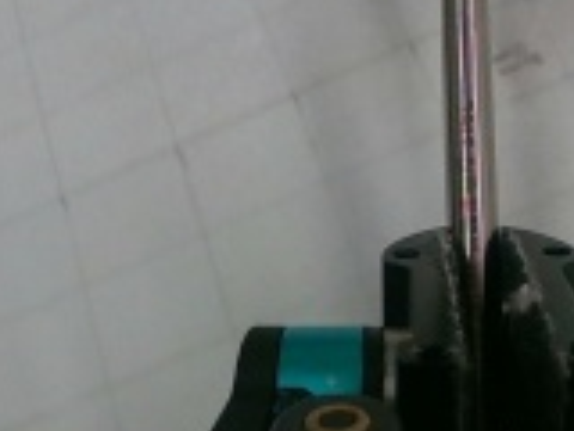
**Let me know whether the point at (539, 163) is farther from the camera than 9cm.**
yes

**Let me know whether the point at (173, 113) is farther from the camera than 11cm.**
yes

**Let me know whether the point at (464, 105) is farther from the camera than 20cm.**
no

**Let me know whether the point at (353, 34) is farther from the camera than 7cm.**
yes

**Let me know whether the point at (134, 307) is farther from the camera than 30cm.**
no

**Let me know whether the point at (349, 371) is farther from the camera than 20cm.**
no

